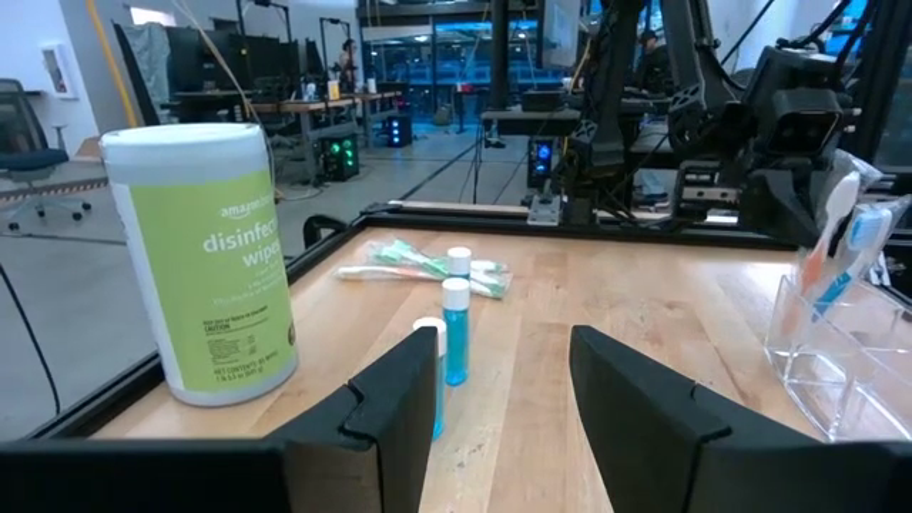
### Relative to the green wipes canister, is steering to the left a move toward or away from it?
Toward.

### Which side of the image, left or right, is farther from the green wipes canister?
Right.

